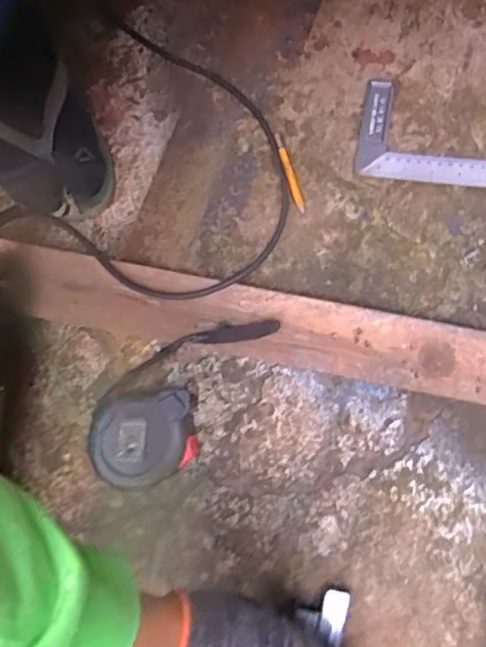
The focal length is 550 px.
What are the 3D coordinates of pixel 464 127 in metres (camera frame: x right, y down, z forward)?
(0.217, -0.192, 0.494)

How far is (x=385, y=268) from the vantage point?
1.647ft

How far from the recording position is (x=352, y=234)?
1.667 feet

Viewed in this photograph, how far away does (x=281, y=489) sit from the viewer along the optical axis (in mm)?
508

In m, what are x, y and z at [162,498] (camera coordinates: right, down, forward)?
(-0.064, 0.143, 0.529)

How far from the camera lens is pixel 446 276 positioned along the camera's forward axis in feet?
1.62

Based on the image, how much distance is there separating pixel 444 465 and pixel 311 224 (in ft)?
0.79

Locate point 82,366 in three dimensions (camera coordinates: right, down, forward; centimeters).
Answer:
(-14.0, 3.1, 54.4)

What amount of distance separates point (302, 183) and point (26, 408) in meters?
0.32

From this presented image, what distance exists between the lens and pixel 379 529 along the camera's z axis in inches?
19.34

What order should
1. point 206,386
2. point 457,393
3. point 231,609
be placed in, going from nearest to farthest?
point 231,609, point 457,393, point 206,386

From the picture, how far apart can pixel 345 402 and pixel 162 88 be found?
355mm

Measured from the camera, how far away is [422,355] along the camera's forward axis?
476 mm

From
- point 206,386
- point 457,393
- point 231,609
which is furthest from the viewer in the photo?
point 206,386

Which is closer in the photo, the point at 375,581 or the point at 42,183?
the point at 375,581

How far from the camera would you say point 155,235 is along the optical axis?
0.54 meters

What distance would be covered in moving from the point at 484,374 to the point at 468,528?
0.13 m

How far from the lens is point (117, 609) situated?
0.35 meters

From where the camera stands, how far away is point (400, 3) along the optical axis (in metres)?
0.51

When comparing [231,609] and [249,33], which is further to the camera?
[249,33]

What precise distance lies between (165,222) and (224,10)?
233 mm

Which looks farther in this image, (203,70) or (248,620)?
(203,70)

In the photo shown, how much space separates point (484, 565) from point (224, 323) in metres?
0.29
